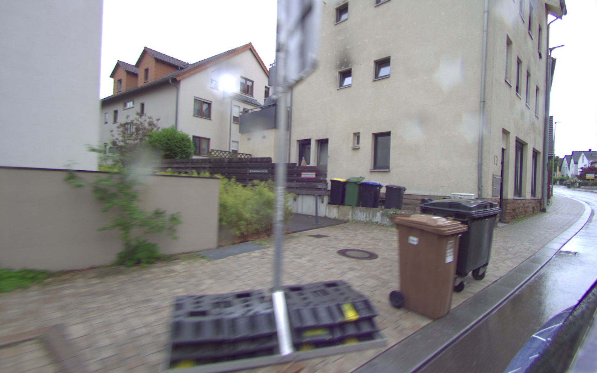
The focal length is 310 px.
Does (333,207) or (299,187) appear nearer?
(333,207)

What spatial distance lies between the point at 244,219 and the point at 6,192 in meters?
3.83

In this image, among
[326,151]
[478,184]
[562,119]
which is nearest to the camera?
[478,184]

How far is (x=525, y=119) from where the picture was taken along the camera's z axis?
12415 mm

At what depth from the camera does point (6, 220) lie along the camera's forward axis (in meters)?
3.88

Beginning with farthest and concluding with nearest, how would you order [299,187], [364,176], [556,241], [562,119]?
[562,119] → [299,187] → [364,176] → [556,241]

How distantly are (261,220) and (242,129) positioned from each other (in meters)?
11.1

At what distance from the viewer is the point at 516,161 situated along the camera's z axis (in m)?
11.4

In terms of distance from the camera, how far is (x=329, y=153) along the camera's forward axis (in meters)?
13.9

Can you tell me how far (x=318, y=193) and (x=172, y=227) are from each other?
4.94m

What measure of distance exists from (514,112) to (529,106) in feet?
9.48

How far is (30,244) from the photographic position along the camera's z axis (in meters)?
4.05

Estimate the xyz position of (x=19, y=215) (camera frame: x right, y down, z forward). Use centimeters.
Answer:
(-354, 41, 398)

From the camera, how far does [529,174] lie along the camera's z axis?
13.3m

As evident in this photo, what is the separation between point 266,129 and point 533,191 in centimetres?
1272

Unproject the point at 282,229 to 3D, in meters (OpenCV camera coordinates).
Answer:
(-0.30, 1.15, 7.87)

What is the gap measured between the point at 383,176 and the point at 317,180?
275 cm

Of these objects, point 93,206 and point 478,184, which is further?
point 478,184

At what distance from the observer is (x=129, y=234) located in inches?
192

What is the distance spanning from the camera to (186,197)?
18.1 feet

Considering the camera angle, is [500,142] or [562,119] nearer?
[500,142]

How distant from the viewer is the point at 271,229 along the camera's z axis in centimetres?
758

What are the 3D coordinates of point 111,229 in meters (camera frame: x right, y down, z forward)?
(-2.69, 0.66, 4.53)
